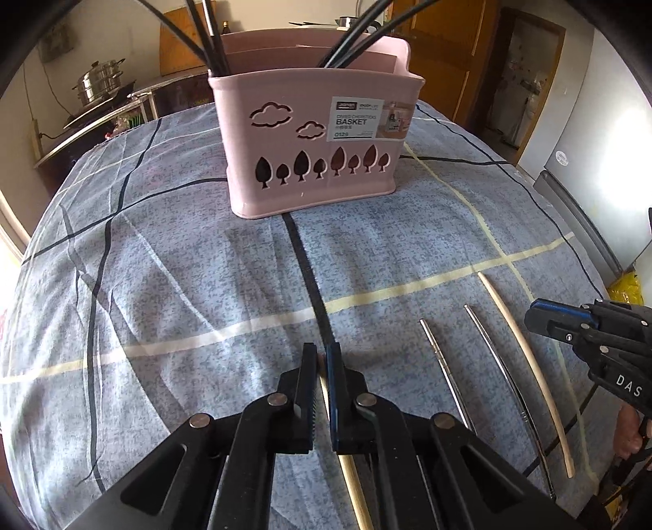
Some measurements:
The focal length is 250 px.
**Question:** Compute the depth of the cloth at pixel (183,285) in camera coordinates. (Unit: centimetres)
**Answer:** I'd estimate 14.4 centimetres.

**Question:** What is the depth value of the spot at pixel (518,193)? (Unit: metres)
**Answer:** Somewhere near 0.244 metres.

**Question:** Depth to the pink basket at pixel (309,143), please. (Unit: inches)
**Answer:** It's 5.9 inches away.

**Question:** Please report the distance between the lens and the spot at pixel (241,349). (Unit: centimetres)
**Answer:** Looks like 12.7 centimetres.

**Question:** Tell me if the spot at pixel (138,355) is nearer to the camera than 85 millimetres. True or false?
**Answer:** False

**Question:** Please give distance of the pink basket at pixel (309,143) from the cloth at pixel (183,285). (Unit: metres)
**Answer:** Somewhere around 0.127 metres.

